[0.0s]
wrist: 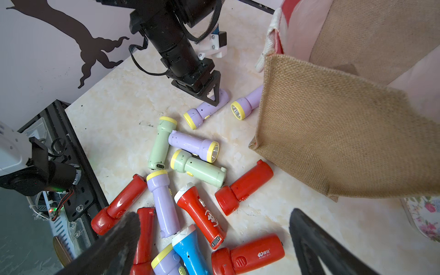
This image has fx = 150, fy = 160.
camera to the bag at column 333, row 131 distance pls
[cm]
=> about 18.9 centimetres
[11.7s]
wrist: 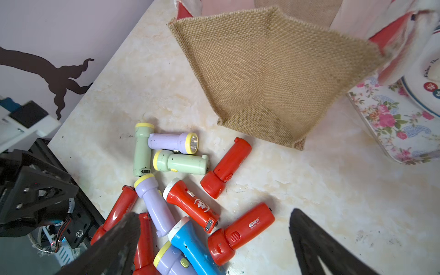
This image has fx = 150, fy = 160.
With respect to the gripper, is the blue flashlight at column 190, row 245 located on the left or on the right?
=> left
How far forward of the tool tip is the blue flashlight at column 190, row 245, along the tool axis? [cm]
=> about 10.0 centimetres
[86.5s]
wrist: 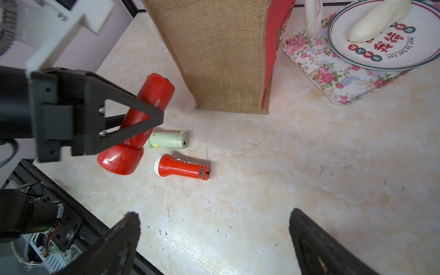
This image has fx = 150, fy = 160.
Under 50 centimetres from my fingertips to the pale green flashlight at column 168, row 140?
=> yes
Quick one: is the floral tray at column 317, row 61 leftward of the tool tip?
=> no
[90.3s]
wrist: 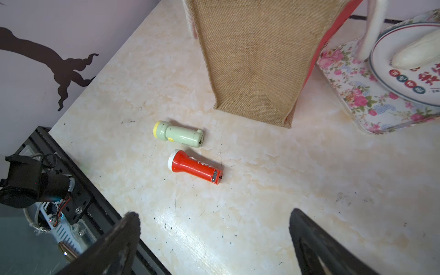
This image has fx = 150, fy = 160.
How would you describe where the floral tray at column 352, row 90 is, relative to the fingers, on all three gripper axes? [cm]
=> 30.4 centimetres right; 1.3 centimetres up; 28.3 centimetres forward
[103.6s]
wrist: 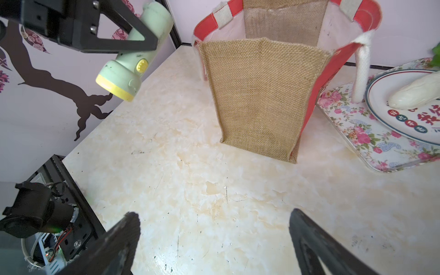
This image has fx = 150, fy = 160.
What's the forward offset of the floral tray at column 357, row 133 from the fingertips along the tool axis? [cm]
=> about 24.7 centimetres
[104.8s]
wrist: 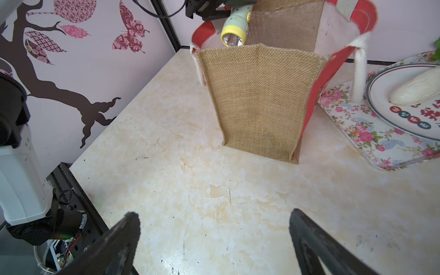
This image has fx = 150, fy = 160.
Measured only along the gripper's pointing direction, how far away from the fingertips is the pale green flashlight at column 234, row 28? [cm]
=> about 25.0 centimetres
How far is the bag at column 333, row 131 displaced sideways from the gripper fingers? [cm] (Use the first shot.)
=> 14.5 centimetres right
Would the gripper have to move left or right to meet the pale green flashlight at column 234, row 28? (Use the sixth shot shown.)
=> right
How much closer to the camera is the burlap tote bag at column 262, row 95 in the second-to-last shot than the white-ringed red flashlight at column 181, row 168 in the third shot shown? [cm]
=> 5.1 centimetres
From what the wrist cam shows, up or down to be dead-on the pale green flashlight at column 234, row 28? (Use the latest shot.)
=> up
